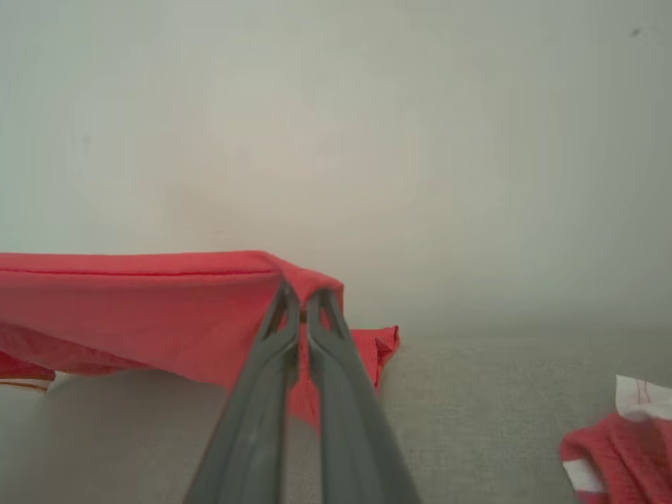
- the spot at (520, 192) distance from lens: 38 cm
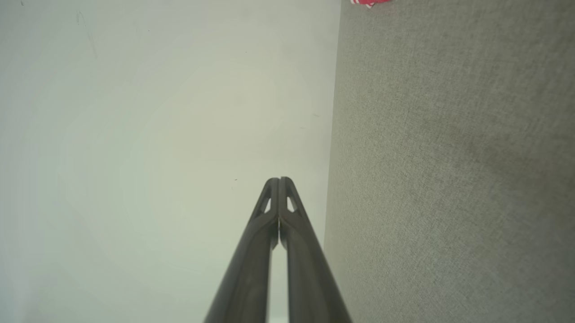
- the spot at (534, 263) distance from lens: 10 cm
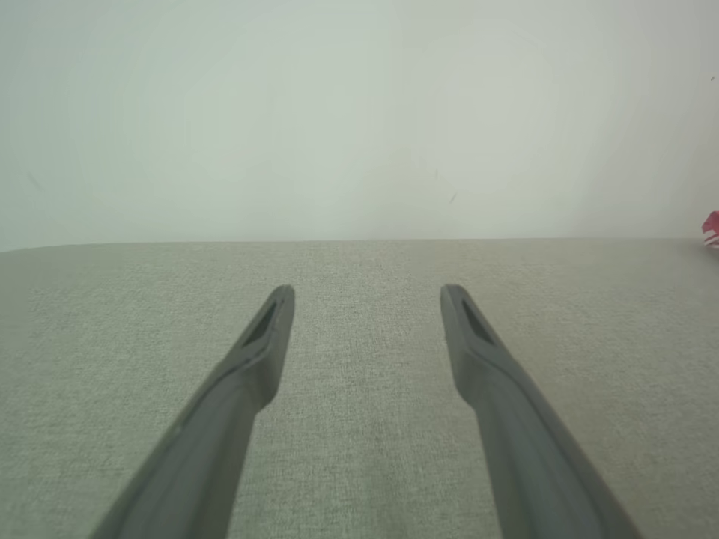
- the spot at (562, 183) distance from lens: 58 cm
